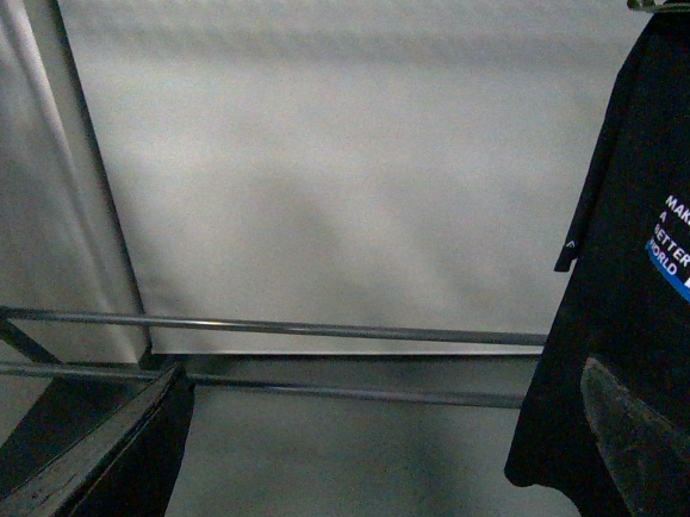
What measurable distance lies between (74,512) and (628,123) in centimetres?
60.6

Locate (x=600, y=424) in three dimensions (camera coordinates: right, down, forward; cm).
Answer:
(5.0, 3.2, 9.2)

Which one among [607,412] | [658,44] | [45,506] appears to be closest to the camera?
[45,506]

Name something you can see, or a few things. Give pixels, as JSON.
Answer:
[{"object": "T-shirt", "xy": [634, 331]}]

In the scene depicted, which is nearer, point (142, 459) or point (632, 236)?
point (142, 459)

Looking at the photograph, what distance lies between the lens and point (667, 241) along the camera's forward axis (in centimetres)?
49.8

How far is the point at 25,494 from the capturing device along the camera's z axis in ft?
0.20

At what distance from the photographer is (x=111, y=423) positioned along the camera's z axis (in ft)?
0.25

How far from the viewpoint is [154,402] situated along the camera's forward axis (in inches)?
3.28

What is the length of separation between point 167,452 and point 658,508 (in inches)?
3.38

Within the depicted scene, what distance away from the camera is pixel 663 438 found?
7.7 cm

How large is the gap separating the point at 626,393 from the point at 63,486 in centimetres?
9.3

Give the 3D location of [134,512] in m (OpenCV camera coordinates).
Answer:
(-0.036, 0.044, 0.079)

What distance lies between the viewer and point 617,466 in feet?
0.29

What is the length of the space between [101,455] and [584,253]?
24.15 inches

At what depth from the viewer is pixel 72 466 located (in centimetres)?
6.5

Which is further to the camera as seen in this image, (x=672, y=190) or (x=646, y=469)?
(x=672, y=190)

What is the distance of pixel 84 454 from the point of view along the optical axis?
6.7 centimetres
